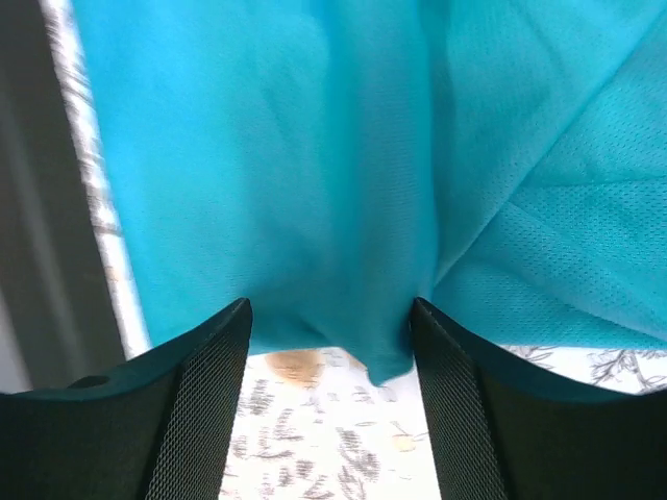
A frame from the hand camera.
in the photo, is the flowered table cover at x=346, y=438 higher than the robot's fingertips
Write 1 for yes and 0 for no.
0
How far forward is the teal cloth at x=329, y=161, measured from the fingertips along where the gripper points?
3.3 centimeters
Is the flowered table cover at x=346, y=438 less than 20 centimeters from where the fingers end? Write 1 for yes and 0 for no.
1
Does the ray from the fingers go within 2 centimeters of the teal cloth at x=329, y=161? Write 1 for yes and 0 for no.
0
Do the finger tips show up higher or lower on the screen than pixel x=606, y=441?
higher
